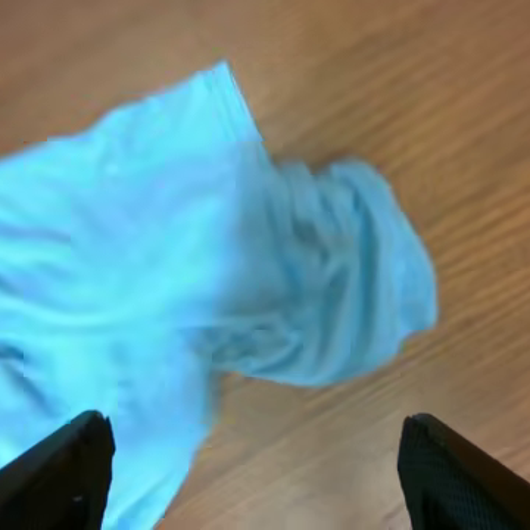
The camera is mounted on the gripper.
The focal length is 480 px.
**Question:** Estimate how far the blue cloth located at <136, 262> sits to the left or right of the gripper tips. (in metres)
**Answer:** 0.08 metres to the left

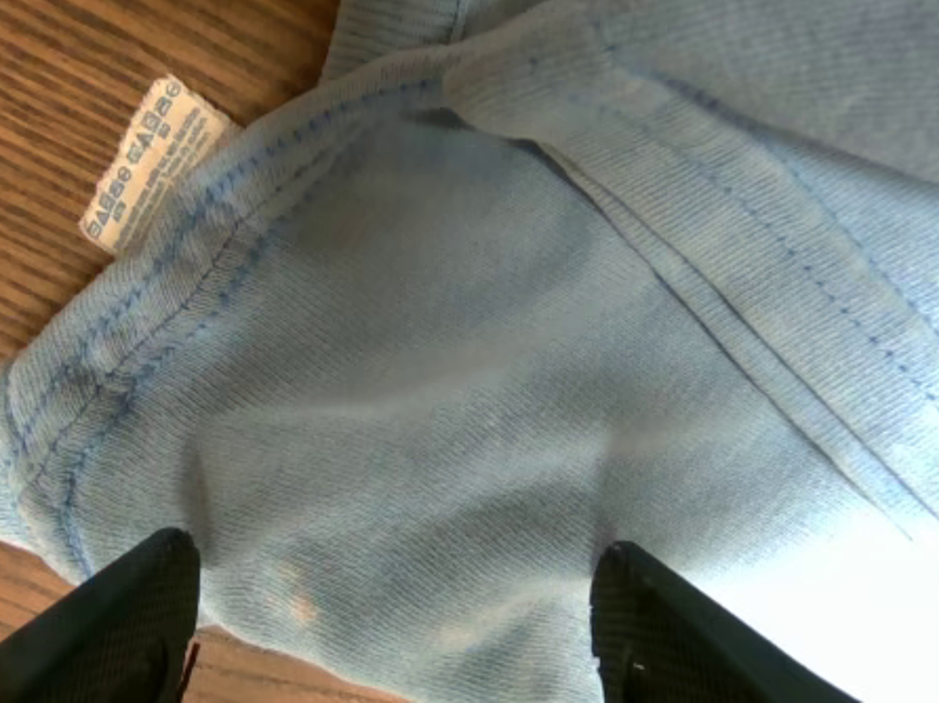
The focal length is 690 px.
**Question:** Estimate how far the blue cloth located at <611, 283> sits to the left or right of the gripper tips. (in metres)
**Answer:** 0.03 metres to the right

